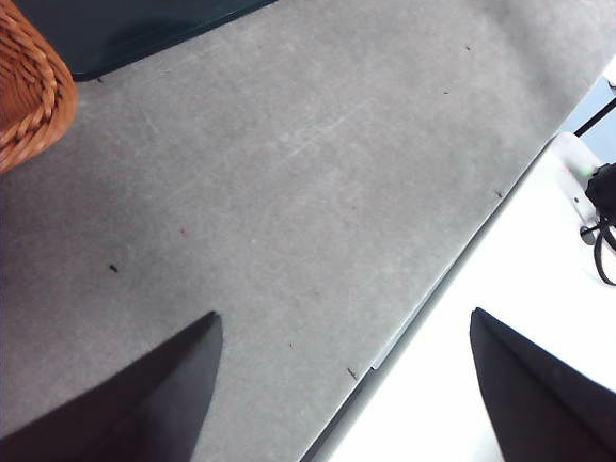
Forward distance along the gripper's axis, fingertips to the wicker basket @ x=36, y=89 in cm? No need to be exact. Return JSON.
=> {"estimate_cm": 13}
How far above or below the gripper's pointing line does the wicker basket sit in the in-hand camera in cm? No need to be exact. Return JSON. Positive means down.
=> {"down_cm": -4}
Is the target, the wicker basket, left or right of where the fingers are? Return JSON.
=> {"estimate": "left"}
